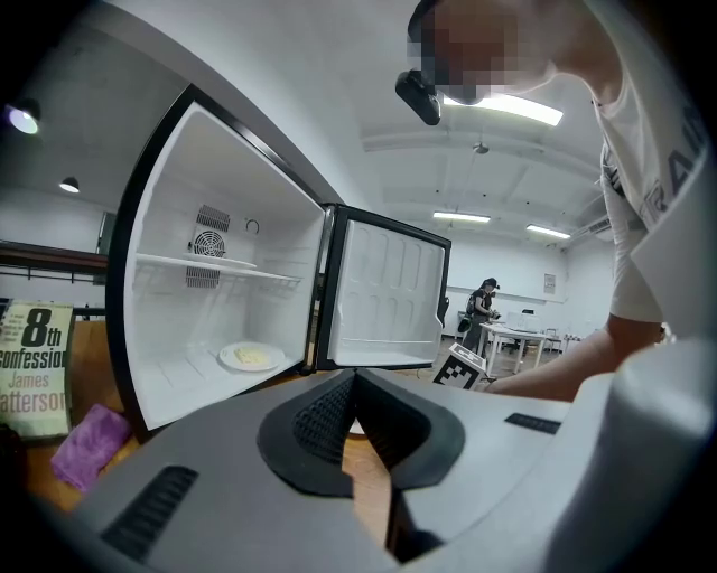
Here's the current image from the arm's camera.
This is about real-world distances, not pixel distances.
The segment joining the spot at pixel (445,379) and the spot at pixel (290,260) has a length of 0.5m.
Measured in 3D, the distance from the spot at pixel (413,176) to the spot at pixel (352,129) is 1.6m.
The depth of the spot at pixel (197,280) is 0.3m.
